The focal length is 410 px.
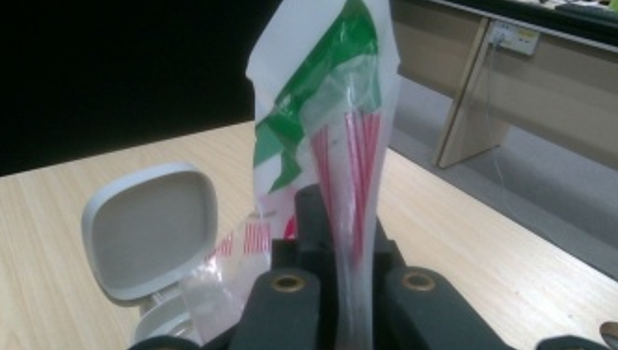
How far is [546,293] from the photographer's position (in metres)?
0.421

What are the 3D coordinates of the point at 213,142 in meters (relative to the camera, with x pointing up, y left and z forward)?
(0.047, 0.139, 0.582)

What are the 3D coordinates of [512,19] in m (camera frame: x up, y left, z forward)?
(0.517, -0.677, 1.391)

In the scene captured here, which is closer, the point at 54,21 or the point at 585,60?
the point at 54,21

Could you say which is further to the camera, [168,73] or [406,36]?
[406,36]

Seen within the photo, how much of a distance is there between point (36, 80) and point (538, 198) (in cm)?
175.9

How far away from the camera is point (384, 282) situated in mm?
72

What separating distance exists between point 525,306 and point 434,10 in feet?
4.710

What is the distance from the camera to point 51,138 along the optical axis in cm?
71.9

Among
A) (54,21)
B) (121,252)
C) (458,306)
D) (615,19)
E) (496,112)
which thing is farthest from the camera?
(496,112)

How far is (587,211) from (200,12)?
1.659 metres

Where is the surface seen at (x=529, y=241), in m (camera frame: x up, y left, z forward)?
(-0.079, -0.261, 0.488)

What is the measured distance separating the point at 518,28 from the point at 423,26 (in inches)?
13.92

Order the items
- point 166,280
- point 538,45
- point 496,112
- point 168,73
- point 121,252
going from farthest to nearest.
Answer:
point 496,112 > point 538,45 > point 168,73 > point 166,280 > point 121,252

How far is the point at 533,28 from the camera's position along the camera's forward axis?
1376 millimetres

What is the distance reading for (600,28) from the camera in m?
1.242

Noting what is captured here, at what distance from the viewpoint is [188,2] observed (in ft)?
2.502

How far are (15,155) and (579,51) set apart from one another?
1.560m

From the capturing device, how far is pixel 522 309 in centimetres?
39.7

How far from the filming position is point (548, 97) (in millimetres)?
1437

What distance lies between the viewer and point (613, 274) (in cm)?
136.7

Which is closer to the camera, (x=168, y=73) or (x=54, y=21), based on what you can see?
(x=54, y=21)

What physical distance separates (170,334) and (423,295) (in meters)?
0.204
